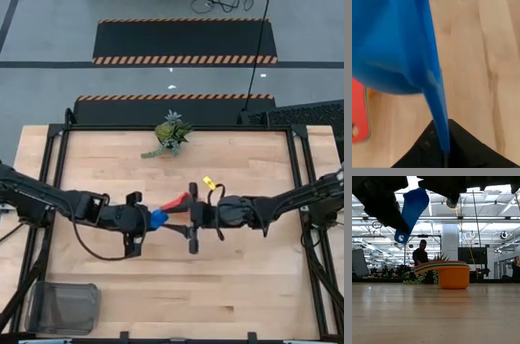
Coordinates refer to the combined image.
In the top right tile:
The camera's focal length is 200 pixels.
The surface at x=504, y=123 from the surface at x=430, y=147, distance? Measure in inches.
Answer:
7.4 in.
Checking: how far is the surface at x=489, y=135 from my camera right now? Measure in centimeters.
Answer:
22.8 cm.
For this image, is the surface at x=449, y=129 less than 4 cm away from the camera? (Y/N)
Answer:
N.
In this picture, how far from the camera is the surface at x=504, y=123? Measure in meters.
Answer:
0.236 m.
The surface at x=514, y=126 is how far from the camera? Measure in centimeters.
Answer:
23.4 cm.
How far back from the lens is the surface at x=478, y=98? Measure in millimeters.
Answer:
248 mm.
